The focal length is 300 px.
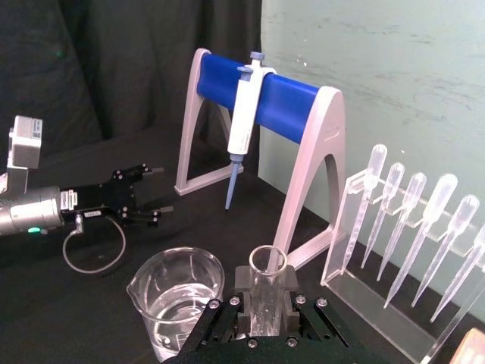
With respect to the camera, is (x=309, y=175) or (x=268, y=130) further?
(x=268, y=130)

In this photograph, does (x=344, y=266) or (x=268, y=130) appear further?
(x=268, y=130)

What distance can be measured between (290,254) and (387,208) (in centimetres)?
20.1

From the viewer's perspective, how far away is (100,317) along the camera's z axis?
398mm

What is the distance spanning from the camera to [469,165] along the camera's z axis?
0.600 m

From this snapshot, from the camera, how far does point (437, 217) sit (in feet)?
0.941

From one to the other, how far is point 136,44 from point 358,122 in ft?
1.959

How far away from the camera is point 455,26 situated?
1.767 feet

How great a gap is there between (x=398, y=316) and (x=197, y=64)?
49.1 cm

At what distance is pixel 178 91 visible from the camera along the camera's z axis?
874 mm

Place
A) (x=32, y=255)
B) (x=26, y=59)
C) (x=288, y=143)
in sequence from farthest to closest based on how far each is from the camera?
(x=288, y=143), (x=26, y=59), (x=32, y=255)

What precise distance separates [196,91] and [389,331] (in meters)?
0.471

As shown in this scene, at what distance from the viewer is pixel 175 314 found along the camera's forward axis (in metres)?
0.361

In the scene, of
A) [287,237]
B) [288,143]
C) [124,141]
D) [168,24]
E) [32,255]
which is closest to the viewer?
[287,237]

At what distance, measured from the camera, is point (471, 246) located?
0.869 feet

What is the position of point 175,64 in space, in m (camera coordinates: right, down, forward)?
(-0.184, -0.329, 0.825)

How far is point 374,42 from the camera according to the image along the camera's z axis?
25.73 inches

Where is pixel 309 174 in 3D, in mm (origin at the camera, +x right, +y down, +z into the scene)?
(82, -10, 363)

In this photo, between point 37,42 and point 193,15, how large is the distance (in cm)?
36.8

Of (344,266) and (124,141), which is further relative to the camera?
(124,141)

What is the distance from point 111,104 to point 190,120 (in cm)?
37.2

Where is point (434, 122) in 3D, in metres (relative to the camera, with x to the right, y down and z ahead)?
(0.404, -0.124, 0.620)

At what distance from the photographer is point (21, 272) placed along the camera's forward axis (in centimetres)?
45.6
